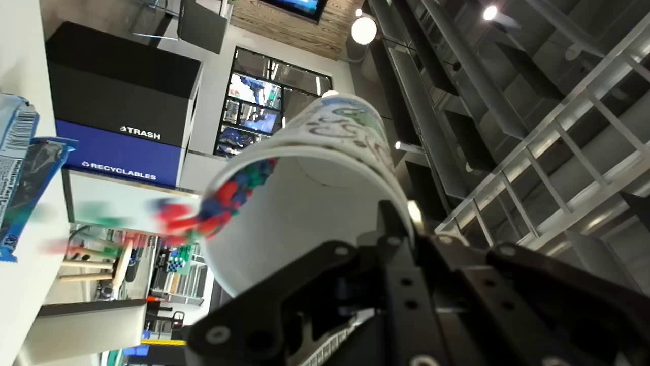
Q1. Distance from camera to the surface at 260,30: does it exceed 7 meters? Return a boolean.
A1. false

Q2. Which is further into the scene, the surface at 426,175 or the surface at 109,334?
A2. It's the surface at 426,175.

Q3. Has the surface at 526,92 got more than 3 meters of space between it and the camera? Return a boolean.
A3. false

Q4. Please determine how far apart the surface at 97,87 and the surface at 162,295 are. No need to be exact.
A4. 3.4 meters or so.

